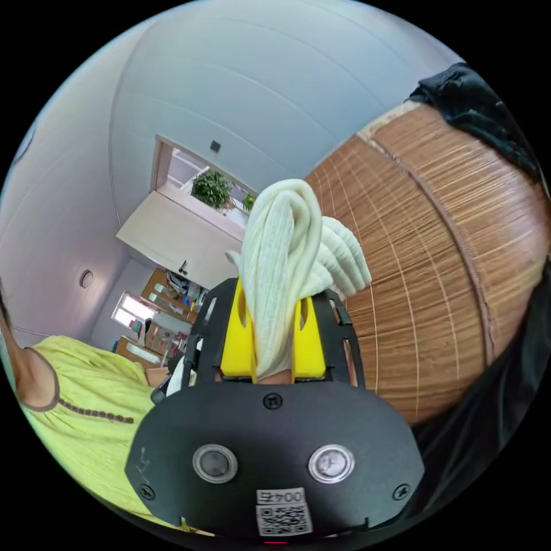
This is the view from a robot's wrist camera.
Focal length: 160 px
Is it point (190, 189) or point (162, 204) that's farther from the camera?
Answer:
point (190, 189)
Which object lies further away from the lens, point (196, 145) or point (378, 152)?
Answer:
point (196, 145)
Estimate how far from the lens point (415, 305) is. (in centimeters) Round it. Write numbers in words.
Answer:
twenty-two centimetres
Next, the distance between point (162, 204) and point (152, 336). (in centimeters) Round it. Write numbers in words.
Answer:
three hundred fifty-three centimetres
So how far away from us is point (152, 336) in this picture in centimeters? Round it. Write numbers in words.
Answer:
three hundred forty-five centimetres
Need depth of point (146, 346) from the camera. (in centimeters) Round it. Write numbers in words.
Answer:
three hundred thirty-three centimetres
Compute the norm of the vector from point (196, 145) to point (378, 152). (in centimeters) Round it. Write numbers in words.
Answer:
one hundred eighty-three centimetres
